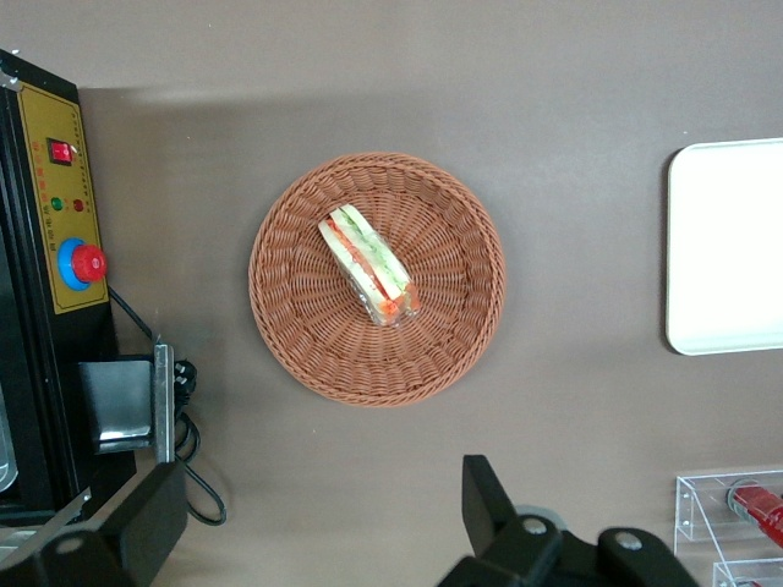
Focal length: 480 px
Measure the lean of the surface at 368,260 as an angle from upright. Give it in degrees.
46

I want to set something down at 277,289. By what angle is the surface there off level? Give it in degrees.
54

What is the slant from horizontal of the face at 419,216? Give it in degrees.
2

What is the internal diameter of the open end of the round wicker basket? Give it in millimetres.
275

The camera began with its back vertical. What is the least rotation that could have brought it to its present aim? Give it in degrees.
83

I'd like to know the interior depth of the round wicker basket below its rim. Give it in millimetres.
44

